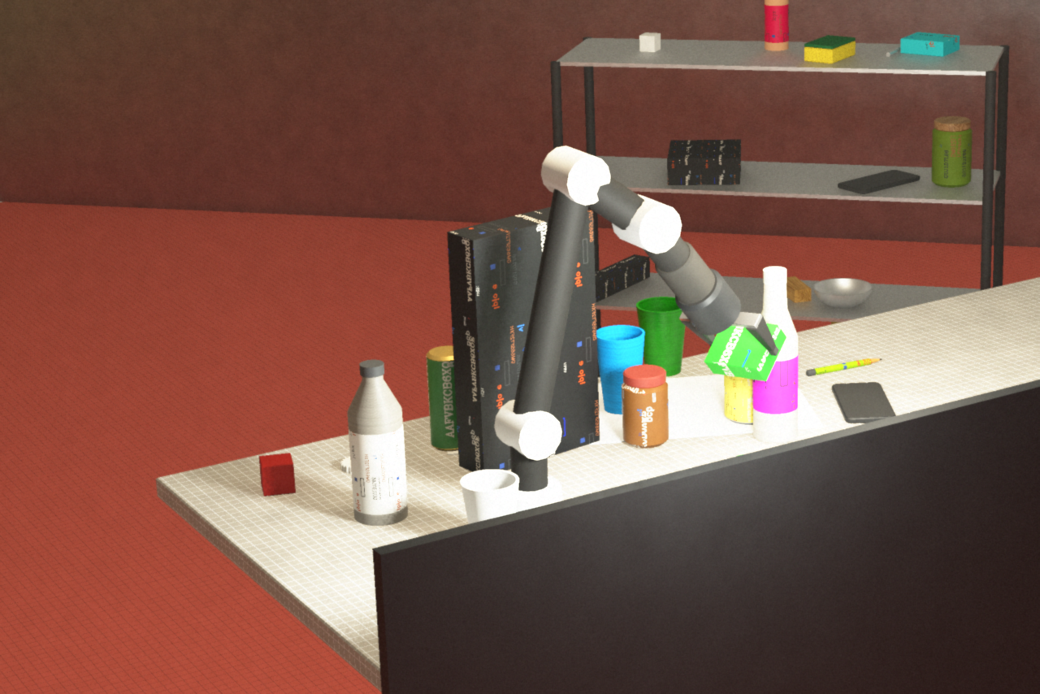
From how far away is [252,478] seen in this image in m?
3.040

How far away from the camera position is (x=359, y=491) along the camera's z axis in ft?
9.401

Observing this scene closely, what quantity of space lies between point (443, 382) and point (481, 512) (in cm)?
34.1

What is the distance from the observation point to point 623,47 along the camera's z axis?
4473 millimetres

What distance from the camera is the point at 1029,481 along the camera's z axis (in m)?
2.839

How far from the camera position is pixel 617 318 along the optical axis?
5991 millimetres

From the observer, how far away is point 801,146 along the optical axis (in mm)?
6559

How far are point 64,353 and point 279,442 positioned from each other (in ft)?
3.061

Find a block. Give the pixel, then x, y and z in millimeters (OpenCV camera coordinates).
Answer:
[277, 474], at (-311, 164, 2970)

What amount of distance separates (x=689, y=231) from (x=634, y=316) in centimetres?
80.2

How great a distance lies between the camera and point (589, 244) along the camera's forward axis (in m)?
3.021

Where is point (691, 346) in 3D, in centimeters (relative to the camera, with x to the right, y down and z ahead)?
(42.5, -0.1, 575.7)

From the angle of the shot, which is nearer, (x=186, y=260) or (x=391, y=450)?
(x=391, y=450)

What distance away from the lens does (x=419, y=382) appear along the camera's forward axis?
558.4cm

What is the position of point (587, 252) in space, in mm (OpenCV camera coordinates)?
(89, -124, 3023)

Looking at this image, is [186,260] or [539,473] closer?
[539,473]

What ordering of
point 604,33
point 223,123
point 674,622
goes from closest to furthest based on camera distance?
point 674,622
point 604,33
point 223,123

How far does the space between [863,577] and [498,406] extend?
53.6 cm
